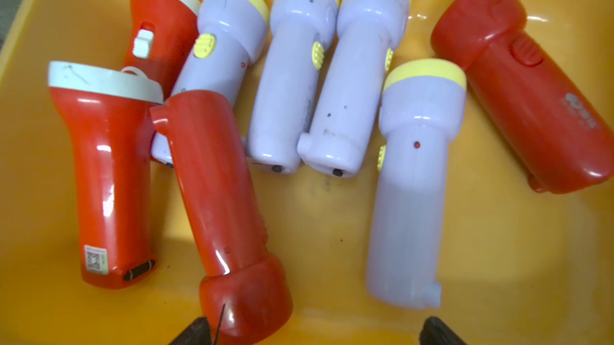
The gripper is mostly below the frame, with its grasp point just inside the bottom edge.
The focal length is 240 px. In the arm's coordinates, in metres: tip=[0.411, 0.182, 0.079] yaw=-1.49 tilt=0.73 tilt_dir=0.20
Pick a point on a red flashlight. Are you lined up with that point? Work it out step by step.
Red flashlight: at (570, 151)
Going straight down, the gripper lands at: (328, 309)
Offset right in the picture ≈ 0.130 m
Offset up in the picture ≈ 0.079 m
Picture right, in the arm's axes = (cos(yaw), sin(yaw)) = (cos(-1.49), sin(-1.49)) = (0.081, -0.997)
Picture up, in the arm's axes = (-sin(yaw), cos(yaw)) = (0.997, 0.081)
Move = offset right × picture right + offset up × picture up = 0.130 × (0.081, -0.997) + 0.079 × (0.997, 0.081) = (0.089, -0.123) m
Goal = tip + move = (0.411, 0.182) + (0.089, -0.123) = (0.500, 0.059) m
Distance to move = √(0.089² + (-0.123)²) = 0.152 m
Lined up (within 0.02 m)? 0.152 ≥ 0.02, so no
